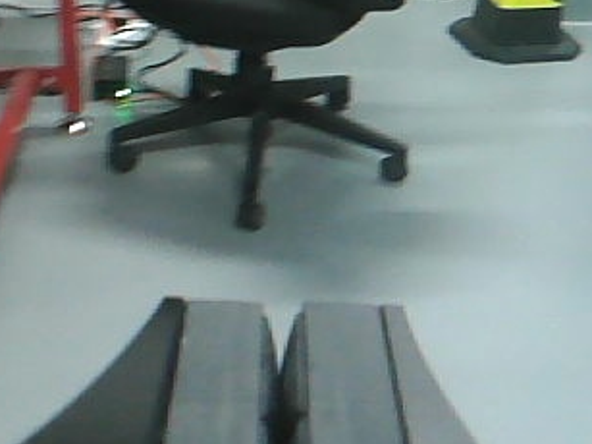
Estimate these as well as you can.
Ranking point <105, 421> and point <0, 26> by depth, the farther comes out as point <0, 26>.
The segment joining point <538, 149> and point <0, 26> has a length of 1.5 metres.
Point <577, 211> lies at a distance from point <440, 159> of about 0.3 metres.
